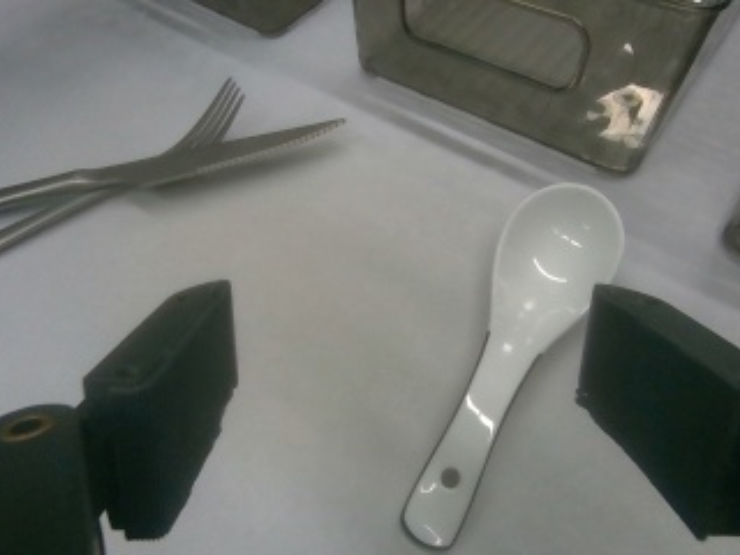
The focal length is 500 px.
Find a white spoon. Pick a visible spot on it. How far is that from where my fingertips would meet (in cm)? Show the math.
Where the fingertips would meet: at (402, 307), depth ≈ 11.2 cm
White spoon: at (519, 348), depth ≈ 16.8 cm
Ahead = object depth − fingertip depth = 16.8 − 11.2 = 5.6 cm
Right of the fingertips ≈ 4.3 cm
Down from the fingertips ≈ 1.7 cm
Straight-line distance = √(ahead² + right² + down²) = √(5.6² + 4.3² + 1.7²) = 7.3 cm
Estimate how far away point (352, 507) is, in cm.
15.7
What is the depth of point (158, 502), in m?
0.067
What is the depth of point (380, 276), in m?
0.201
